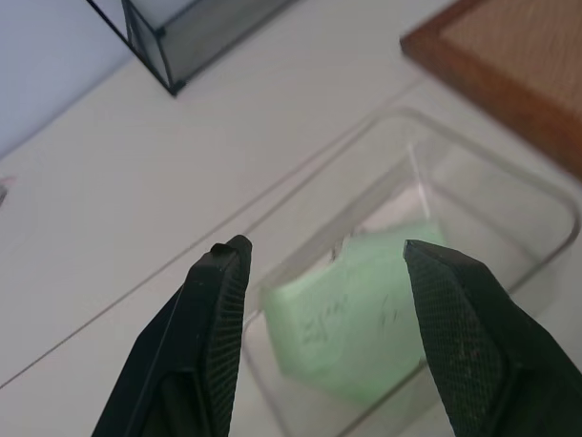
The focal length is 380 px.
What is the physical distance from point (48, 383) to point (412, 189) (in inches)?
10.66

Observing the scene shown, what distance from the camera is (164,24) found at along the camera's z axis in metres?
0.440

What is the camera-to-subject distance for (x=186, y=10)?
443mm

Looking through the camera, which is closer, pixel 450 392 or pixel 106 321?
pixel 450 392

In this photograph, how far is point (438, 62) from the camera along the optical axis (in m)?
0.239

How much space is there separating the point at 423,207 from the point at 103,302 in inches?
8.96

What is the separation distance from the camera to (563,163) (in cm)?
17.0

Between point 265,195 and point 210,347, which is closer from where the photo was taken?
point 210,347

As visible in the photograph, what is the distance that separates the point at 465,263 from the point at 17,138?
546mm

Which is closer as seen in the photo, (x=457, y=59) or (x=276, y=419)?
(x=276, y=419)

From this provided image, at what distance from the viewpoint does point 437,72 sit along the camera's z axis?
23.7 centimetres

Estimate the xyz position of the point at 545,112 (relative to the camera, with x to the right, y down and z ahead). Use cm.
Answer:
(12.9, -5.4, 18.6)

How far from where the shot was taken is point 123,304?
258 mm

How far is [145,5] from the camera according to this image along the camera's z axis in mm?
420

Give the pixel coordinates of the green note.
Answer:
(359, 314)

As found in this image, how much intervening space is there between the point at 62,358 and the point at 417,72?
12.26 inches

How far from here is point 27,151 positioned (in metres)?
0.476

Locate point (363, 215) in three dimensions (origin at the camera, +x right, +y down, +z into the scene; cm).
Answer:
(4.1, -0.2, 20.9)
